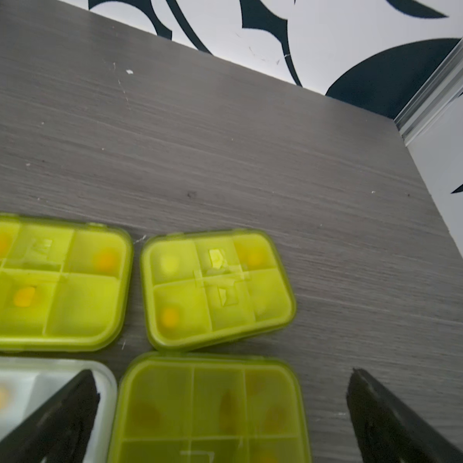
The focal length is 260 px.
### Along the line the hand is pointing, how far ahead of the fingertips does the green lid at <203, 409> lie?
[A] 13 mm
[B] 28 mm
A

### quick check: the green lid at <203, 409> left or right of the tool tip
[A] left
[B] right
A

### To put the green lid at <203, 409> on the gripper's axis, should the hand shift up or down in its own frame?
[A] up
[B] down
B

